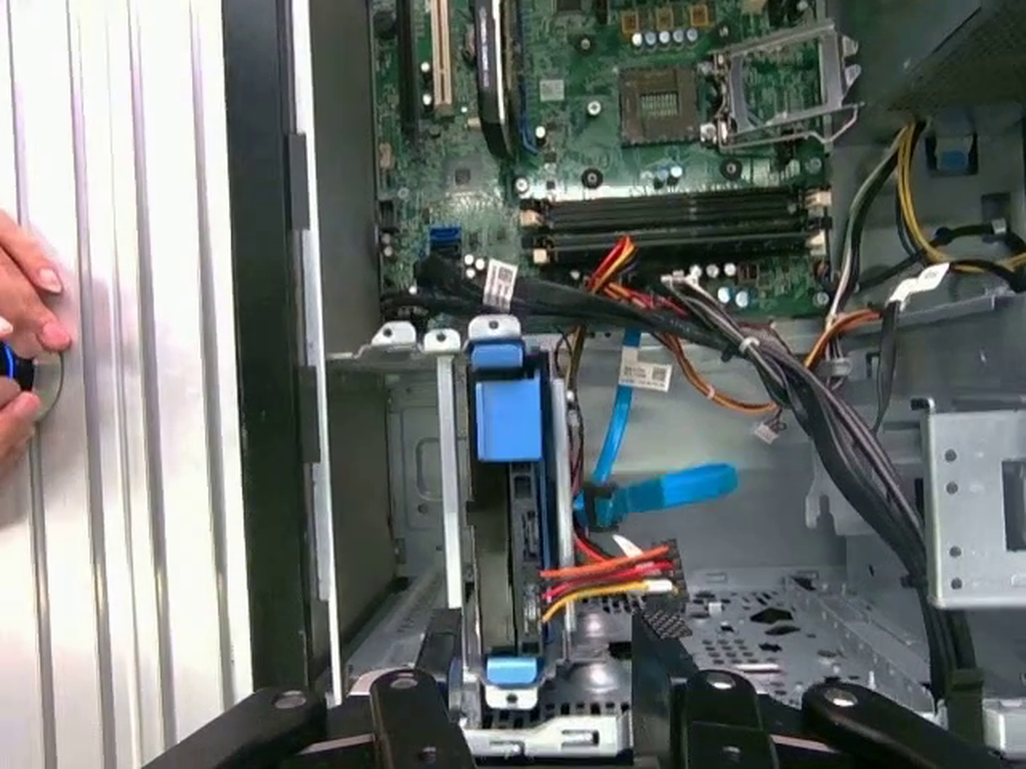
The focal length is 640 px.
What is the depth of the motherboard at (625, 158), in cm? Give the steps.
True span ≈ 24.4 cm
Edges: (377, 158), (826, 158)
Span in the image = 826 − 377 = 449 px
Distance from the camera = focal length × true span / span in the image = 640 × 24.4 / 449 = 34.8 cm
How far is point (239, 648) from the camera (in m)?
0.386
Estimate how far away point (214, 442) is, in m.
0.387
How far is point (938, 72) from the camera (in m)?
0.270
